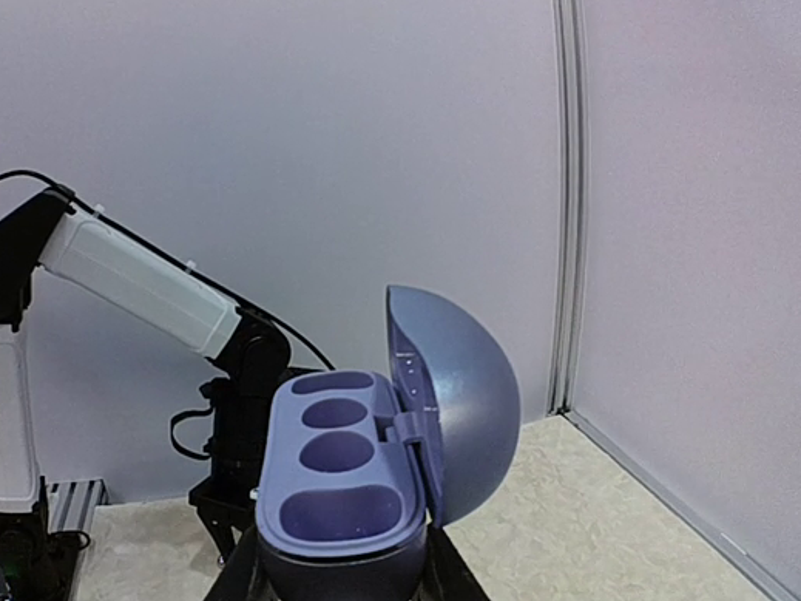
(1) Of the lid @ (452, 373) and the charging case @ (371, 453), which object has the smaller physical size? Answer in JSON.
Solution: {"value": "lid"}
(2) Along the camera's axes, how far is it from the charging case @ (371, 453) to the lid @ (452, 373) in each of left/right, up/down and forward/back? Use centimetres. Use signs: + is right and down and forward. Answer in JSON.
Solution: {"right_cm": 1.4, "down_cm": -1.4, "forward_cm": 0.0}
